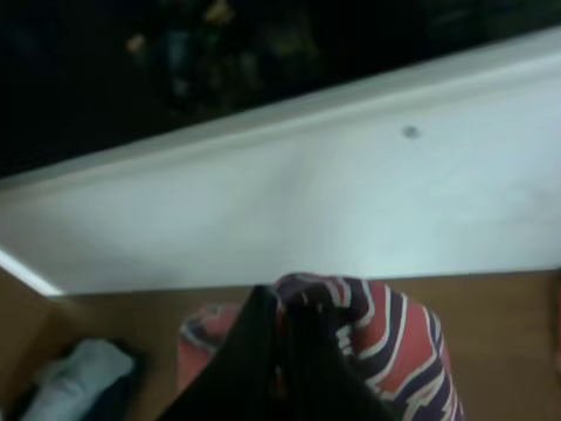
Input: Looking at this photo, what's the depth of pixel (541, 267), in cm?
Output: Approximately 63.4 cm.
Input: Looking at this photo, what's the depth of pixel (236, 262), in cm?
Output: Approximately 79.7 cm.
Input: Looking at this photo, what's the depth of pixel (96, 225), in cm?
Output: Approximately 79.2 cm.
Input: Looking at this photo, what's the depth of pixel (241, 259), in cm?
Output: Approximately 78.6 cm.
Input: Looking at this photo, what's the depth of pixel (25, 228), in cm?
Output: Approximately 86.0 cm.
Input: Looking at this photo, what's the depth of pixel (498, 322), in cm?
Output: Approximately 60.7 cm.
